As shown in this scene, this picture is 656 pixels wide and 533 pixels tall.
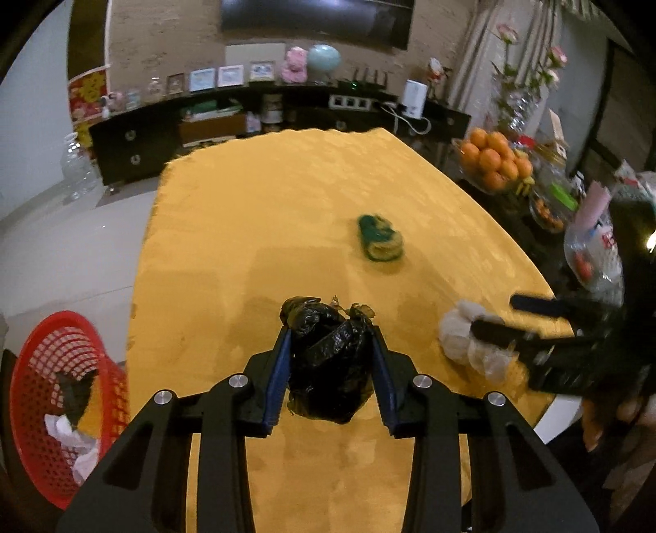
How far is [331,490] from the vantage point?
122mm

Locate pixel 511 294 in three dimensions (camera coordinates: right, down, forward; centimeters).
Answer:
(23.4, 2.7, 26.3)

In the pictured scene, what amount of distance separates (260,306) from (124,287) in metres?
0.74

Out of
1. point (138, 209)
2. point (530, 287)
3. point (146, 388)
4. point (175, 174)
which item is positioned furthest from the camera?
point (138, 209)

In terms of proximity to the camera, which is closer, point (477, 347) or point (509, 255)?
point (477, 347)

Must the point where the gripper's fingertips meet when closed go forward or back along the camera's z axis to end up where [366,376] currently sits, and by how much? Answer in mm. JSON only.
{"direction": "back", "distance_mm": 24}

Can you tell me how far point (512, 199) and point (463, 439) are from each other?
68.0cm

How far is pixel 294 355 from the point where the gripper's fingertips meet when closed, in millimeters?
27

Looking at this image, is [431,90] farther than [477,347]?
Yes

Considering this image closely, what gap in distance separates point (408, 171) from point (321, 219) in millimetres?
259

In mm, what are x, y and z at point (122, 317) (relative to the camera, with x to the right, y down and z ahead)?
(-616, 133, 565)

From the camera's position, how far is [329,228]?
0.30 m

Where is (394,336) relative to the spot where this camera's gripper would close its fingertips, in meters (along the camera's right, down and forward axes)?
(0.058, 0.020, 0.081)

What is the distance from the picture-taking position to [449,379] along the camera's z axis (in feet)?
0.61

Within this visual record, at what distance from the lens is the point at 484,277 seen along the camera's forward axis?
27.7cm

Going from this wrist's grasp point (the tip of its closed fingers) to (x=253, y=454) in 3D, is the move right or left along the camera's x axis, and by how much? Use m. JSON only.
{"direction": "left", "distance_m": 0.050}

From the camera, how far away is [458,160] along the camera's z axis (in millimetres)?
467

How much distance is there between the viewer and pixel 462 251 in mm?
305

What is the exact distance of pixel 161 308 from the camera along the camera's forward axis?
0.20 metres

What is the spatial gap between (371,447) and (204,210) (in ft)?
1.05

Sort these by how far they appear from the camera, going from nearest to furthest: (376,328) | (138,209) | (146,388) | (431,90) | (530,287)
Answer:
(376,328), (146,388), (530,287), (138,209), (431,90)

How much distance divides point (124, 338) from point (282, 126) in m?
1.33

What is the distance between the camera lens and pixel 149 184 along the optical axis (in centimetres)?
105.2

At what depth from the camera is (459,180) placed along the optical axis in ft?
1.72

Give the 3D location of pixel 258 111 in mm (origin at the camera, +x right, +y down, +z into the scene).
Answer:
(-399, -922, 1198)

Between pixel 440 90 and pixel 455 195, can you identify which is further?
pixel 440 90

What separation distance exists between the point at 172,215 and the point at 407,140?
4.862 ft
